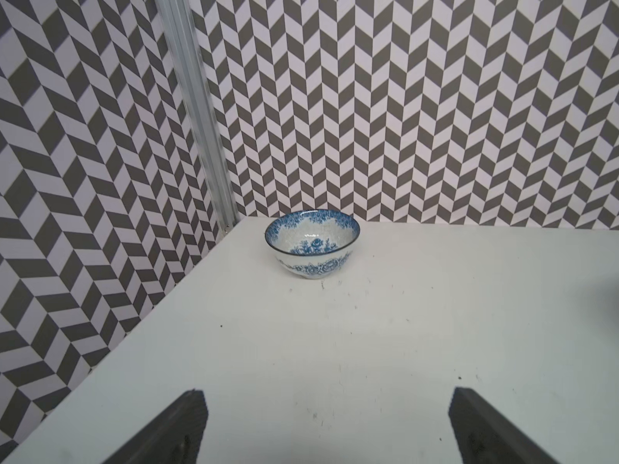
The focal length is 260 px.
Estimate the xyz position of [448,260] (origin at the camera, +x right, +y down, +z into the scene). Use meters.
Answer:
(0.196, 0.038, 0.373)

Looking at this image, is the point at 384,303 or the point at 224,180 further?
the point at 224,180

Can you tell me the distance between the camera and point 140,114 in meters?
0.362

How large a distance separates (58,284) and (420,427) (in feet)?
1.199

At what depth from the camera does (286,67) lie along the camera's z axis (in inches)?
16.98

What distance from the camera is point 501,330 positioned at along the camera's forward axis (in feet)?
0.881

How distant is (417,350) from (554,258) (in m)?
0.264

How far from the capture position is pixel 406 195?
0.484 m

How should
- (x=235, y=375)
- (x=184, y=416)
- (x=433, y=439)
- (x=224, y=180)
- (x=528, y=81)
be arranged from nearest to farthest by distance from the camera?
(x=184, y=416) < (x=433, y=439) < (x=235, y=375) < (x=528, y=81) < (x=224, y=180)

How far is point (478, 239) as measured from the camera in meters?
0.413

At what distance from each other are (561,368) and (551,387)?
2.5 centimetres

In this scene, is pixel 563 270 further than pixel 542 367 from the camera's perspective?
Yes

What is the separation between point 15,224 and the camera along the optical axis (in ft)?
0.749

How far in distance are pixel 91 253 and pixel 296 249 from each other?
0.263 metres

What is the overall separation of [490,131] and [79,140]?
0.552 meters

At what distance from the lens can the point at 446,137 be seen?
16.88 inches

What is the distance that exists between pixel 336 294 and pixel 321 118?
0.950 feet

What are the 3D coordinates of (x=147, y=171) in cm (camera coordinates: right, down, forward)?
(-23.6, -8.3, 37.2)

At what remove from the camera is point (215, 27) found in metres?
0.420

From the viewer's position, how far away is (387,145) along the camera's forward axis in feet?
1.483

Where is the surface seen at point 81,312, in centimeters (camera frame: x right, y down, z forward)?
(-26.0, 8.6, 28.5)

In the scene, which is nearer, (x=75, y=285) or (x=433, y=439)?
(x=433, y=439)

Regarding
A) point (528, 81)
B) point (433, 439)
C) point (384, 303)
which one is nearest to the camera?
point (433, 439)
